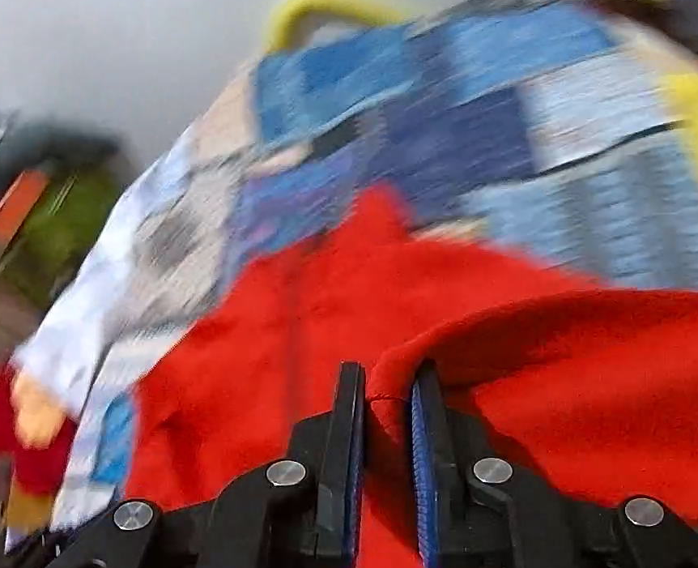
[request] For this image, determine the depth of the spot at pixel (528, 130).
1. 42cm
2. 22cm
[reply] 1.
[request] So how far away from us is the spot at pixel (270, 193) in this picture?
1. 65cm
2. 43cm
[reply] 1.
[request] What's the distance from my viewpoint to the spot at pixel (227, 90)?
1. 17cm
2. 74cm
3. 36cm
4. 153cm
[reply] 2.
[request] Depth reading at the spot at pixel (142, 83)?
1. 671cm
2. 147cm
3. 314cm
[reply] 2.
